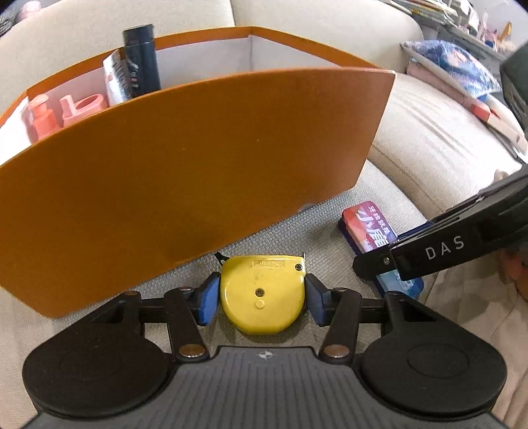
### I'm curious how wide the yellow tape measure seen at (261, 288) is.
Approx. 45 mm

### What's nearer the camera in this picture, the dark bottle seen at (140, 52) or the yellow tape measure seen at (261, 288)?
The yellow tape measure

